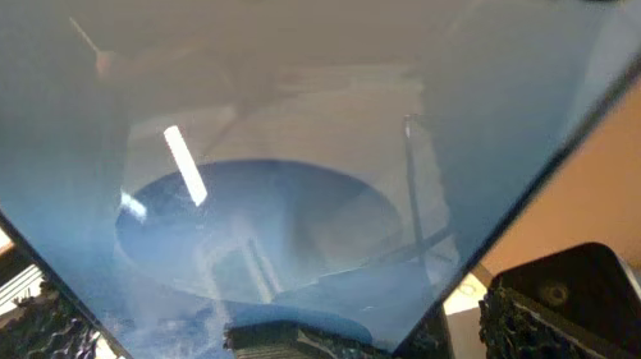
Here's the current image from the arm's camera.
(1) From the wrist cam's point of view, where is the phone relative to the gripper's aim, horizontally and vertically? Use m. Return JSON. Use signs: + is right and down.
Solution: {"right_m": -0.010, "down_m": -0.061}
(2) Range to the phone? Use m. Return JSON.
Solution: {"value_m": 0.051}
